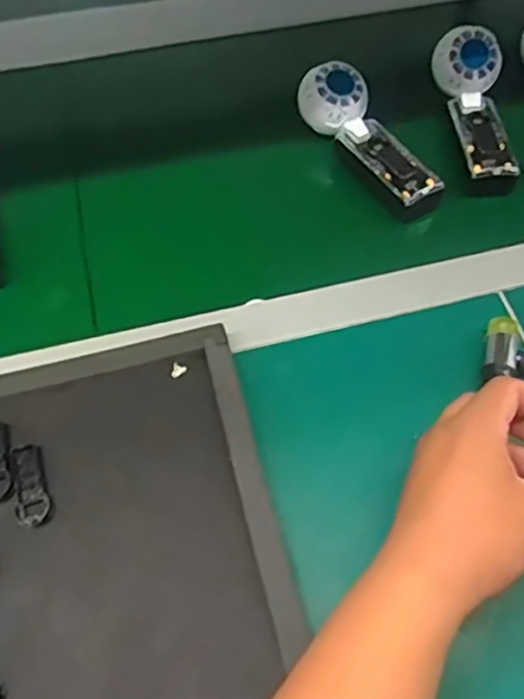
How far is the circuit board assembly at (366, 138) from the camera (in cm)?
59.7
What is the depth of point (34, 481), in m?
0.429
